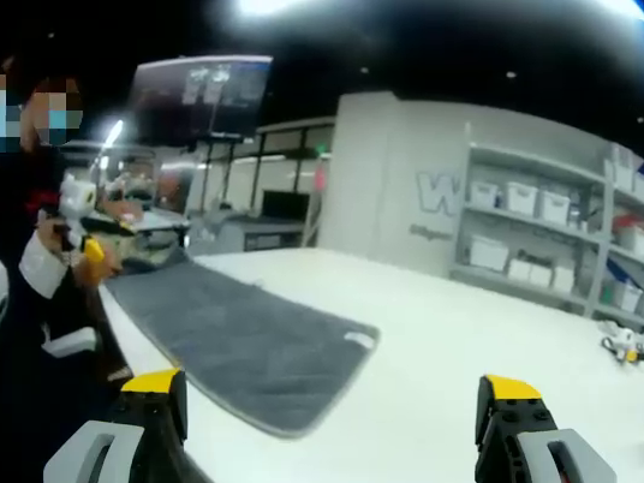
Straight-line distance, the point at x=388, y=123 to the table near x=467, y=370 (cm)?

303.5 cm

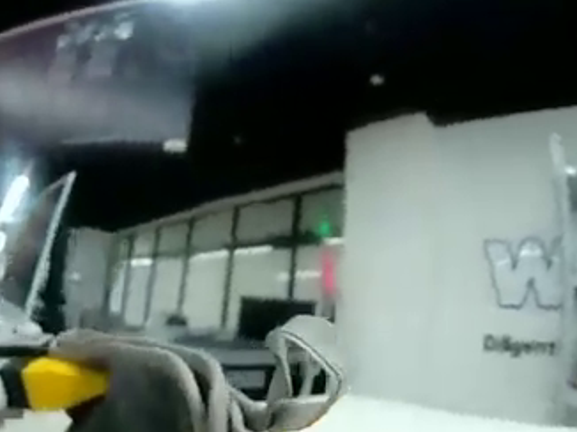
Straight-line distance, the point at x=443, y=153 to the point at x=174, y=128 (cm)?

262.2 cm

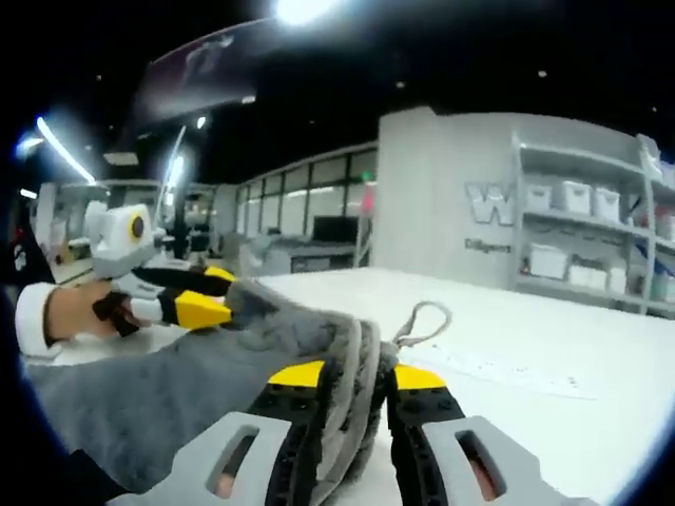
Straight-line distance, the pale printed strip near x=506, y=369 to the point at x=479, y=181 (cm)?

245.8 cm

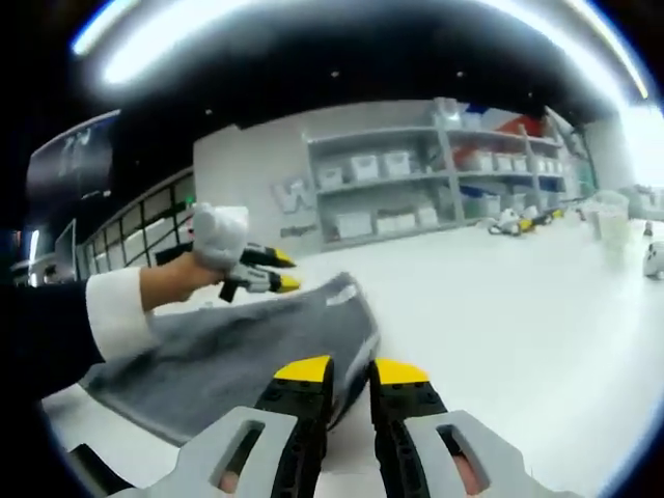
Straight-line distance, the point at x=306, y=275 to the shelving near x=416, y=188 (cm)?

257.0 cm

